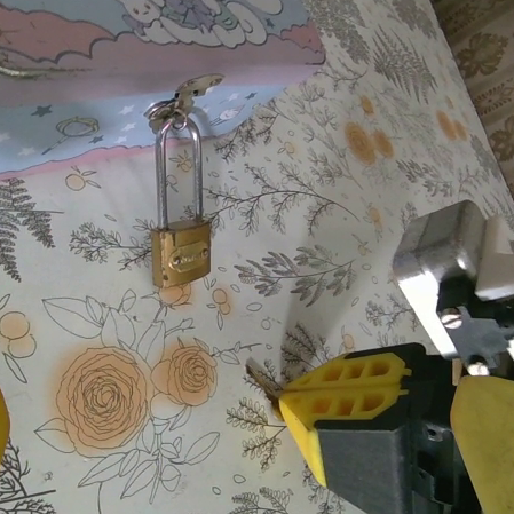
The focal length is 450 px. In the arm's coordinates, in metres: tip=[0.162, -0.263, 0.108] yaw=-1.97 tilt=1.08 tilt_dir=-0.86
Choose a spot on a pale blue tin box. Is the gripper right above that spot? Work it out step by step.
Pale blue tin box: at (68, 91)
Spot straight below the gripper: (62, 428)
Offset right in the picture ~ -0.038 m
Offset up in the picture ~ 0.084 m
Picture right, in the arm's axes = (cos(yaw), sin(yaw)) = (cos(-1.97), sin(-1.97)) = (-0.389, -0.921)
Picture up, in the arm's axes = (-sin(yaw), cos(yaw)) = (0.921, -0.389)
Move = offset right * picture right + offset up * picture up = -0.038 * (-0.389, -0.921) + 0.084 * (0.921, -0.389) = (0.092, 0.002) m
New position = tip + move = (0.162, -0.263) + (0.092, 0.002) = (0.254, -0.261) m
Length of the move = sqrt(0.092**2 + 0.002**2) = 0.092 m
Lined up (within 0.02 m)? 0.092 >= 0.02, so no
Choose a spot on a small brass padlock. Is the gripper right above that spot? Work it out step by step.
Small brass padlock: at (180, 253)
Spot straight below the gripper: (62, 428)
Offset right in the picture ~ 0.034 m
Offset up in the picture ~ 0.071 m
Picture right, in the arm's axes = (cos(yaw), sin(yaw)) = (cos(-1.97), sin(-1.97)) = (-0.389, -0.921)
Picture up, in the arm's axes = (-sin(yaw), cos(yaw)) = (0.921, -0.389)
Move = offset right * picture right + offset up * picture up = 0.034 * (-0.389, -0.921) + 0.071 * (0.921, -0.389) = (0.052, -0.059) m
New position = tip + move = (0.162, -0.263) + (0.052, -0.059) = (0.214, -0.322) m
Length of the move = sqrt(0.052**2 + (-0.059)**2) = 0.079 m
Lined up (within 0.02 m)? 0.079 >= 0.02, so no
